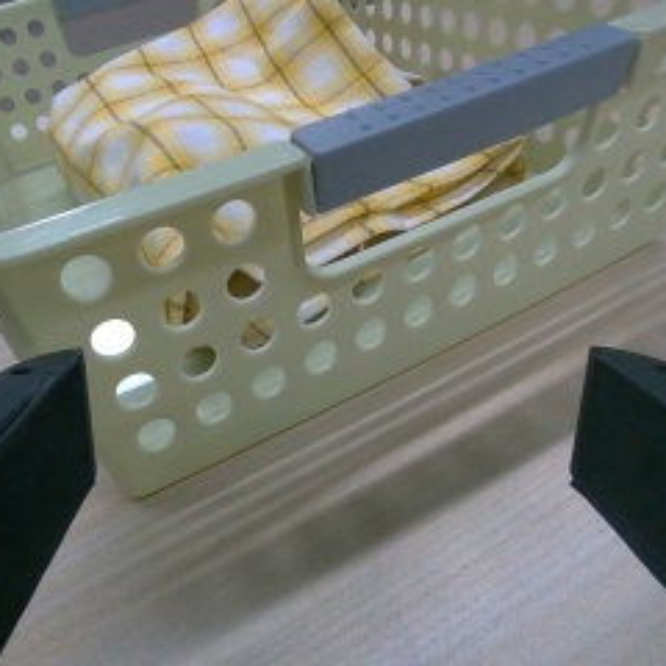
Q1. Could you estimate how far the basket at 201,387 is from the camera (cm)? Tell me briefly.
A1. That's 13.9 centimetres.

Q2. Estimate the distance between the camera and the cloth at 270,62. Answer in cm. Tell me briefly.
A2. 29.3 centimetres, roughly.

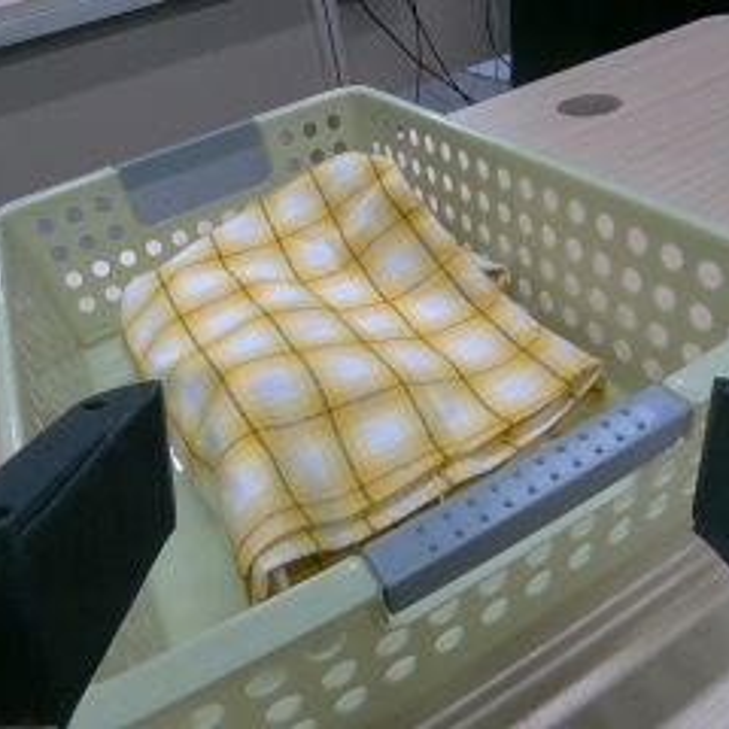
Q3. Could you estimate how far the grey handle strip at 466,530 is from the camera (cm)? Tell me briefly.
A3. That's 13.0 centimetres.

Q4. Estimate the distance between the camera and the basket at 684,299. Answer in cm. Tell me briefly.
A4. 21.5 centimetres, roughly.

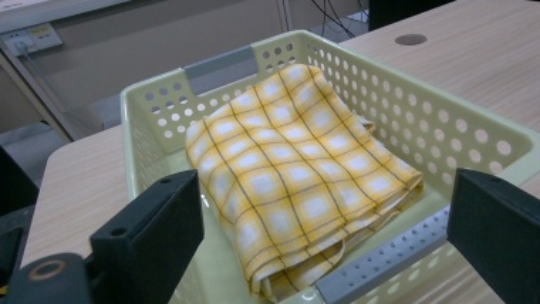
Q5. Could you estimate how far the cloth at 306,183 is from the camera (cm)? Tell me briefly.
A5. That's 22.7 centimetres.

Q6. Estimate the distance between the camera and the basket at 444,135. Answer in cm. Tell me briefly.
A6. 21.8 centimetres, roughly.

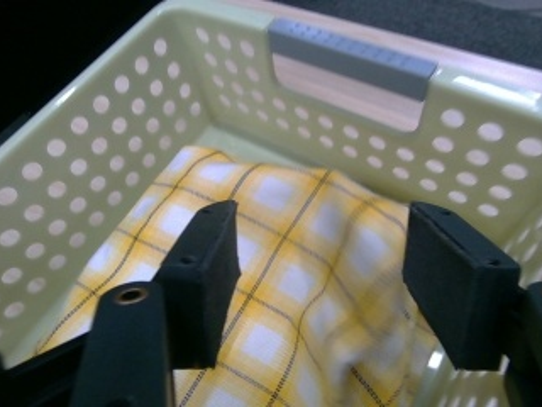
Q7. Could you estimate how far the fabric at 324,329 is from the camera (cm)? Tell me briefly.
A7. That's 13.8 centimetres.

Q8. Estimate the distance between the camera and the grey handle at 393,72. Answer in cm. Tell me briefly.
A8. 14.9 centimetres, roughly.

